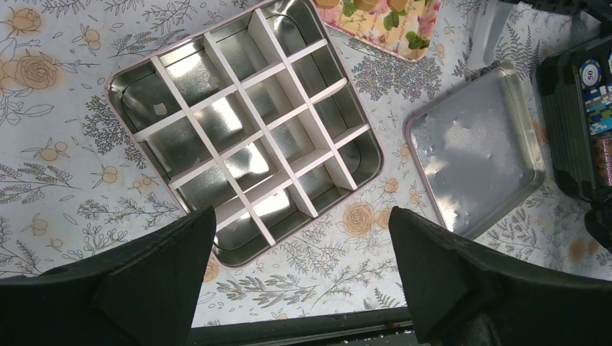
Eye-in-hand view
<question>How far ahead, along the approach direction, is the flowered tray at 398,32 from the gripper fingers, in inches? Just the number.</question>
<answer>10.5</answer>
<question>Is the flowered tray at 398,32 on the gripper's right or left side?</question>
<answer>right</answer>
